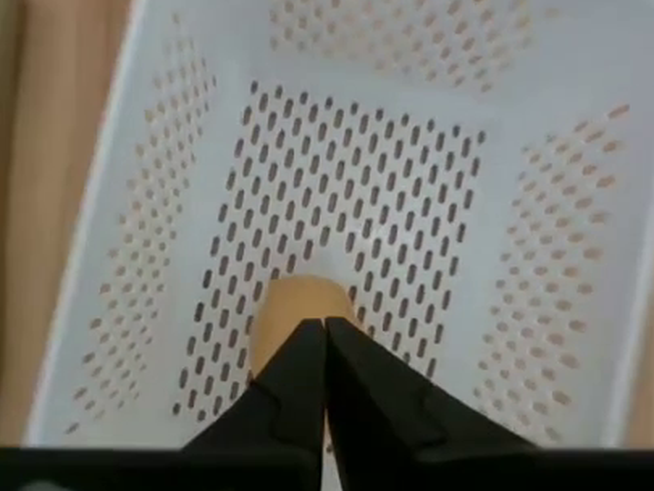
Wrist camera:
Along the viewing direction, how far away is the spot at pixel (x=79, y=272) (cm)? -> 14.0 centimeters
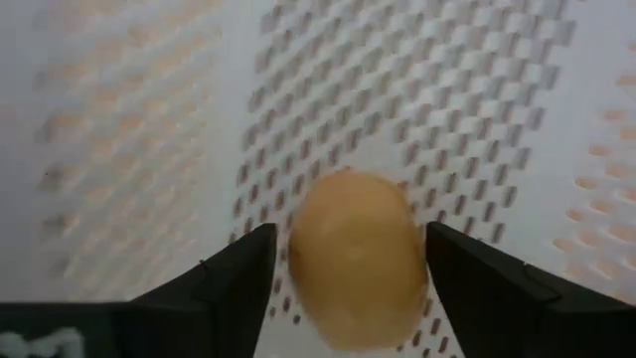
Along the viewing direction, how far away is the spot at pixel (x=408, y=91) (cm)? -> 11.1 centimeters
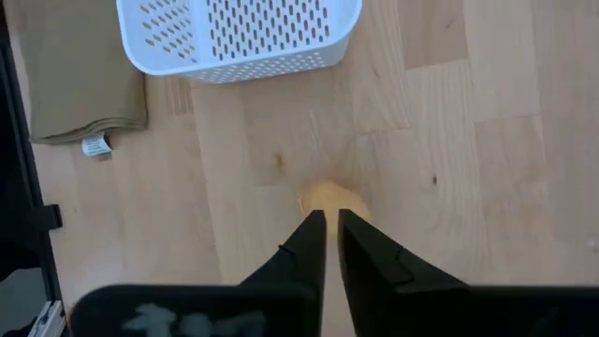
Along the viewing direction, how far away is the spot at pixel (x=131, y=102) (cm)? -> 26.3 centimeters
